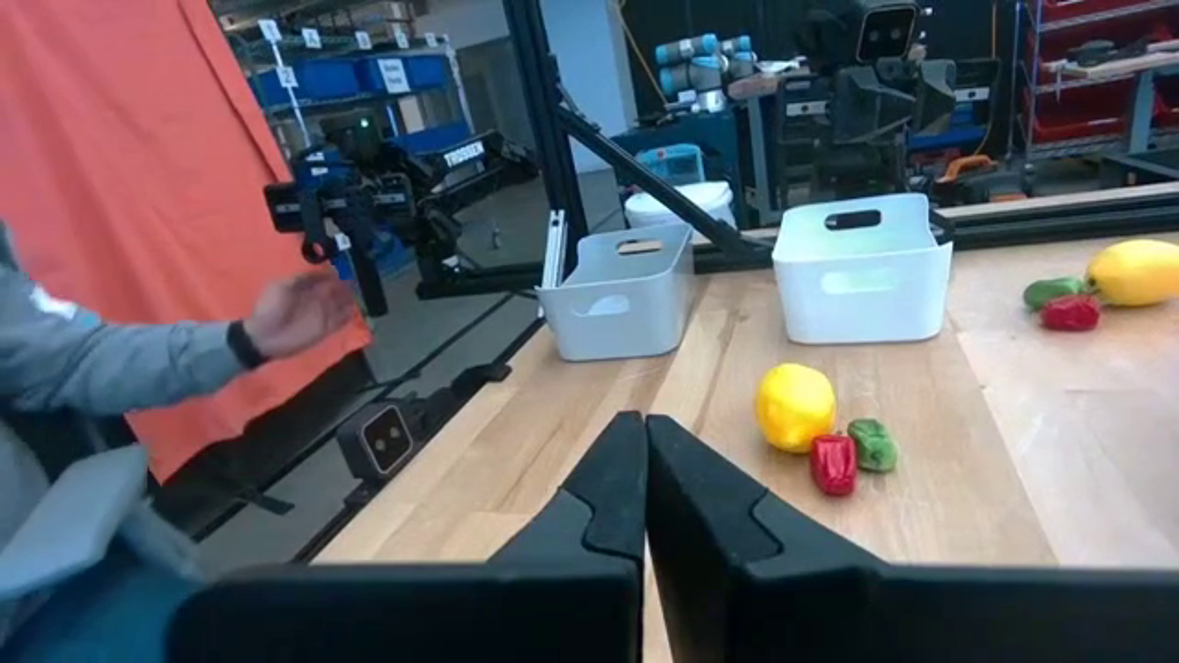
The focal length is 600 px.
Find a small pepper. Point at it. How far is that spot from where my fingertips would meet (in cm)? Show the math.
Where the fingertips would meet: pixel (650, 435), depth ≈ 10.9 cm
Small pepper: pixel (833, 448), depth ≈ 34.9 cm
Ahead = object depth - fingertip depth = 34.9 - 10.9 = 24.0 cm
Right of the fingertips ≈ 13.1 cm
Down from the fingertips ≈ 4.9 cm
Distance = sqrt(ahead^2 + right^2 + down^2) = sqrt(24.0^2 + 13.1^2 + 4.9^2) = 27.8 cm
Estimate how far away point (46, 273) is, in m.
1.633
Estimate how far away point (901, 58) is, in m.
0.516
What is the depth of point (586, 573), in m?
0.035
